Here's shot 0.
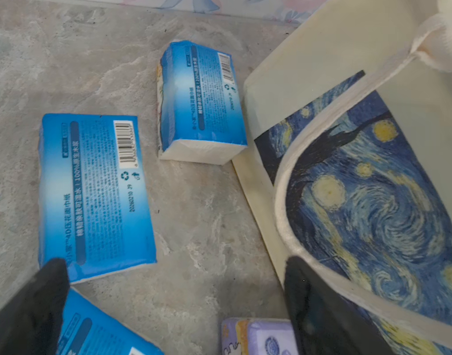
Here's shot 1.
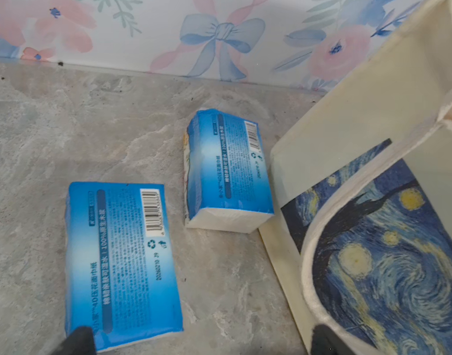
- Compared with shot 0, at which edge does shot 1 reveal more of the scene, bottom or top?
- Top
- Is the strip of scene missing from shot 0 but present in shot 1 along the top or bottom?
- Top
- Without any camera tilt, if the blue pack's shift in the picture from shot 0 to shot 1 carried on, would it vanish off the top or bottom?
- Bottom
